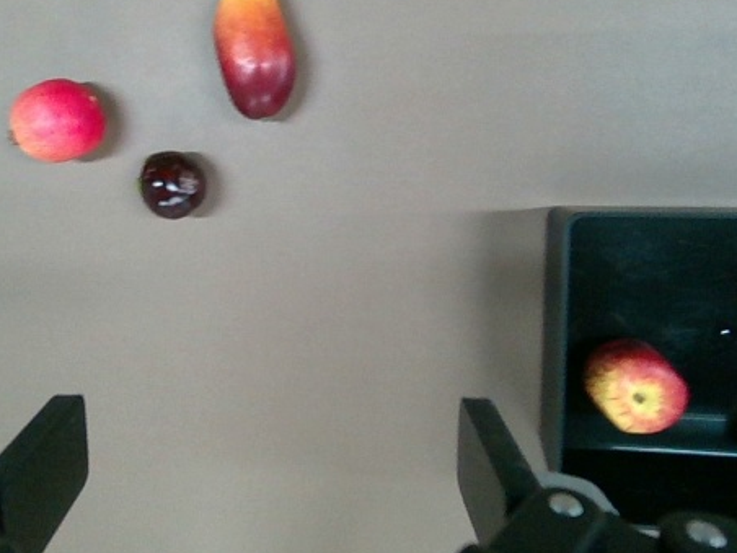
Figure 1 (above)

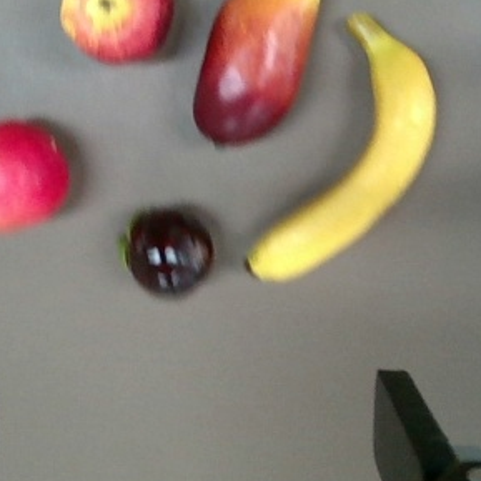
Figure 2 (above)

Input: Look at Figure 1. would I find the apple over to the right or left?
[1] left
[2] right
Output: [2]
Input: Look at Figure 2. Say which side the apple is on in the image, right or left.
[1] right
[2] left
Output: [2]
